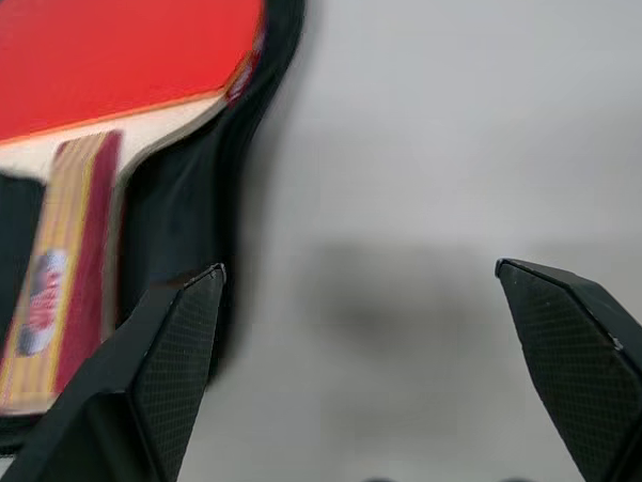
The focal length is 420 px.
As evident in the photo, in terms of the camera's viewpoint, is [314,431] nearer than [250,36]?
Yes

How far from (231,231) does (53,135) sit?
9.7 cm

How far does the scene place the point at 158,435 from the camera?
6.6 cm

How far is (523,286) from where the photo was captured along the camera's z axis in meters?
0.095

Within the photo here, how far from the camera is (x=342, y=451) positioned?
0.120 m

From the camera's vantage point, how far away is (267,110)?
18.5 centimetres

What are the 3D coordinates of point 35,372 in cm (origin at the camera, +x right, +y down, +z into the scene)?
(-9.1, 4.2, 13.3)

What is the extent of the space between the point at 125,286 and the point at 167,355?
0.321 ft

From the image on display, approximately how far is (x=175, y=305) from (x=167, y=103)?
0.128 m

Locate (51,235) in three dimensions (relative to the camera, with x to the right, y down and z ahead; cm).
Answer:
(-9.9, -0.2, 15.3)

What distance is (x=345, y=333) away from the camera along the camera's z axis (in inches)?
5.40

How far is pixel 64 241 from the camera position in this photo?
0.496 feet

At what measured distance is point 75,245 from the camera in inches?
5.91

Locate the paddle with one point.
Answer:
(108,57)

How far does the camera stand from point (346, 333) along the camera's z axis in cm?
13.7

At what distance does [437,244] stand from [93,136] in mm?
145
